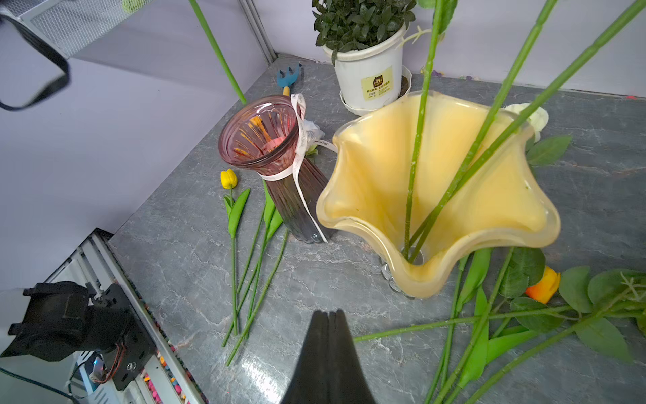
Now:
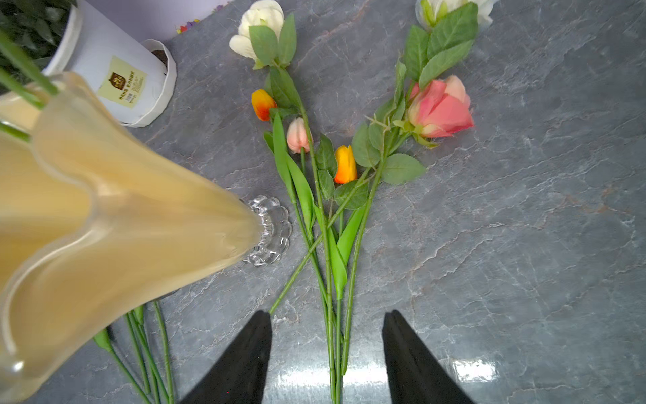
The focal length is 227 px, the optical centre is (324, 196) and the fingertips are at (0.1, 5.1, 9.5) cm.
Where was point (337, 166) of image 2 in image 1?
[539, 281]
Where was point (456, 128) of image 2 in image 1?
out of view
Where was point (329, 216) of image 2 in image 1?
[494, 310]
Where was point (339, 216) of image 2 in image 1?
[504, 320]
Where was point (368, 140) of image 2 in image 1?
[584, 285]
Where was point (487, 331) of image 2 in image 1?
out of view
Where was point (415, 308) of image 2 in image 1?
out of view
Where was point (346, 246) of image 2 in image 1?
[496, 350]
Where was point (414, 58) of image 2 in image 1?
out of view
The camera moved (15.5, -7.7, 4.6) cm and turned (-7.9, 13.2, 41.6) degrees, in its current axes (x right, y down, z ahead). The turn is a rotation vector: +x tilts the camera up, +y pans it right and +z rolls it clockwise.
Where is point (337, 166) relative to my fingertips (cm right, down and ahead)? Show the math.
Same point in image 1: (539, 281)
Lens distortion: small
Without the rotation = (539, 281) rotated by (7.9, -13.2, -41.6) degrees = (451, 119)
Shift in x = 451 - 337 = 114 px
Pixels from centre = 451 - 324 = 127 px
Depth = (focal length * move right - pixels from centre * move ahead) / shift = (227 * 15.5 - 127 * 4.6) / 114 = (3518.5 - 584.2) / 114 = 2934.3 / 114 = 25.7 cm
Right of the camera: about 1.5 cm
Down from the camera: about -3.1 cm
From the fingertips = (right, down, depth) - fingertips = (1.5, -3.1, 25.7) - (0.1, 5.1, 9.5) = (1.4, -8.2, 16.2) cm
Between the fingers? no
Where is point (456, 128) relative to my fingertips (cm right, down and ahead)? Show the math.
Same point in image 1: out of view, so can't triangulate
Depth by eye: about 22.6 cm
Right of the camera: about 13.1 cm
Down from the camera: about -6.3 cm
From the fingertips = (right, down, depth) - fingertips = (13.1, -6.3, 22.6) - (0.1, 5.1, 9.5) = (13.0, -11.4, 13.1) cm
Between the fingers? no
